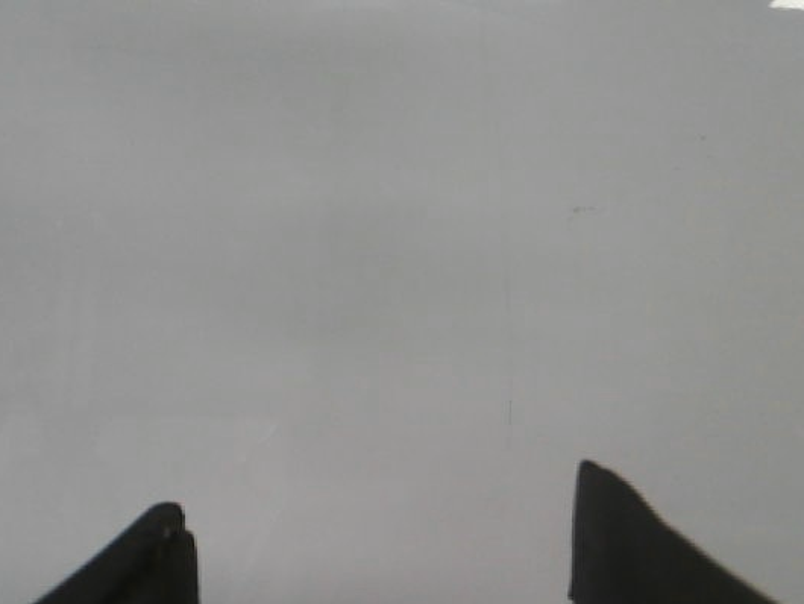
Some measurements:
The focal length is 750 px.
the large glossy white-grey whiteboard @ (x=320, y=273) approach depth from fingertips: 21.4 cm.
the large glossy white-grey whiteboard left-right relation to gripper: Left.
